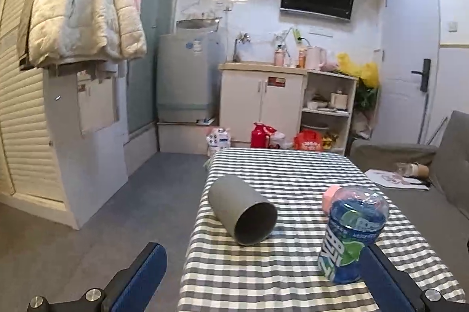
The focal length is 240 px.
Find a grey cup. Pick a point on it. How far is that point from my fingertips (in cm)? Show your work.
Where the fingertips would meet: pixel (261, 239), depth ≈ 13.1 cm
Grey cup: pixel (242, 209), depth ≈ 29.7 cm
Ahead = object depth − fingertip depth = 29.7 − 13.1 = 16.6 cm
Right of the fingertips ≈ -2.5 cm
Down from the fingertips ≈ 0.4 cm
Straight-line distance = √(ahead² + right² + down²) = √(16.6² + (-2.5)² + 0.4²) = 16.8 cm
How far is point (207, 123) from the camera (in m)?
1.96
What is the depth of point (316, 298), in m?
0.25
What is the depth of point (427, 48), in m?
1.19
